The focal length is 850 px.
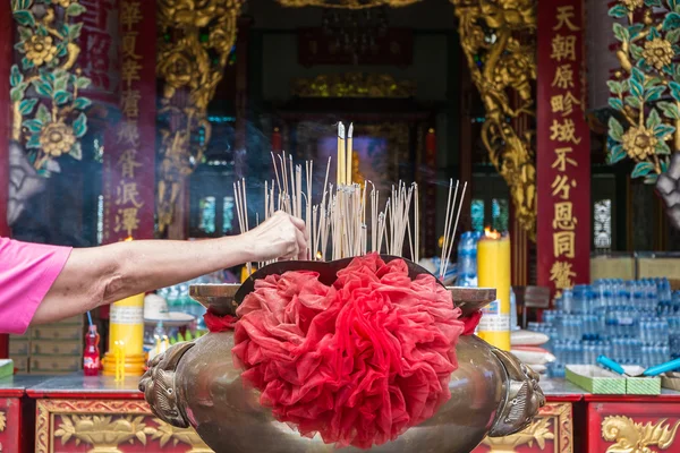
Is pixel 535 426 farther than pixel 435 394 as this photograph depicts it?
Yes

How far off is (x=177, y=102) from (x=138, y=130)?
0.32m

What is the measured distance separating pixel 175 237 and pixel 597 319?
302 centimetres

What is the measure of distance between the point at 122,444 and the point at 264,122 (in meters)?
4.88

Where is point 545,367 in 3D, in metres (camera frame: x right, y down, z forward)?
(0.56, 0.39, 2.34)

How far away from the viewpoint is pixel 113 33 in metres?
3.73

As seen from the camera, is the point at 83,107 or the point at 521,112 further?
the point at 521,112

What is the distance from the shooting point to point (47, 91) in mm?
3307

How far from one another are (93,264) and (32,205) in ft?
8.62

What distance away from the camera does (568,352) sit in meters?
2.52

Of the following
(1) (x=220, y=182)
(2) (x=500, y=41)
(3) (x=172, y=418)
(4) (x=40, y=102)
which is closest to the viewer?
(3) (x=172, y=418)

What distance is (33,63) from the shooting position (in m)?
3.28

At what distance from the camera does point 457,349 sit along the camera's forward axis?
0.88 metres

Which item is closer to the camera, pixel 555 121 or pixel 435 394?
pixel 435 394

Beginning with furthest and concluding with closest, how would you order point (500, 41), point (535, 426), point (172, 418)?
1. point (500, 41)
2. point (535, 426)
3. point (172, 418)

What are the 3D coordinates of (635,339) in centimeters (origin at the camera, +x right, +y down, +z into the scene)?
(90, 34, 260)

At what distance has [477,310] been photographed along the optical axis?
0.96 m

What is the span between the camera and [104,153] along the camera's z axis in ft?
14.1

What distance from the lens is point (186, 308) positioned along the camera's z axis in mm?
3061

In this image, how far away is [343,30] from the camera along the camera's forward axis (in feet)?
20.1

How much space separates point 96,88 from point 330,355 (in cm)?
307

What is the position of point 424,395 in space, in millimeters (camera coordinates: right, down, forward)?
(77, 154, 778)

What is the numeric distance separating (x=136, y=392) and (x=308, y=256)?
1.03 metres
